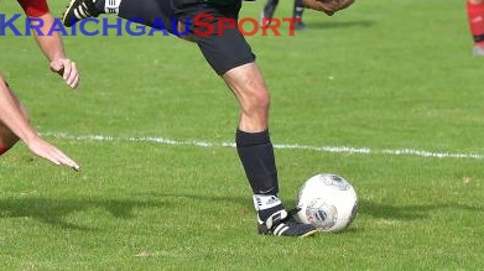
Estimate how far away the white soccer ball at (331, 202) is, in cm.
1360.2
